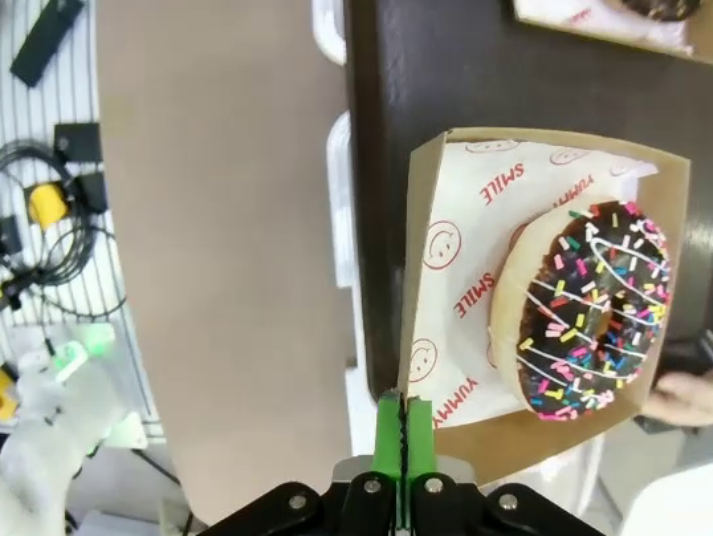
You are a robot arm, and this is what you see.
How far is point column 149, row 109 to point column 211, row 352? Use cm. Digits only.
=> 28.5
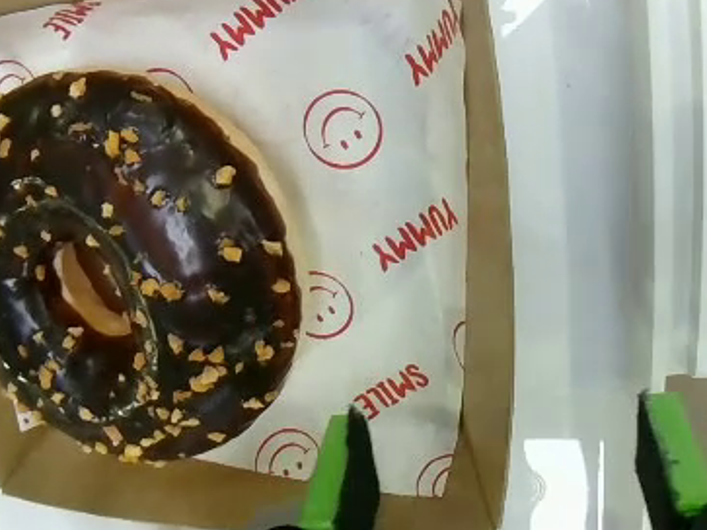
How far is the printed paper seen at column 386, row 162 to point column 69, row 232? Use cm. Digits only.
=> 7.1
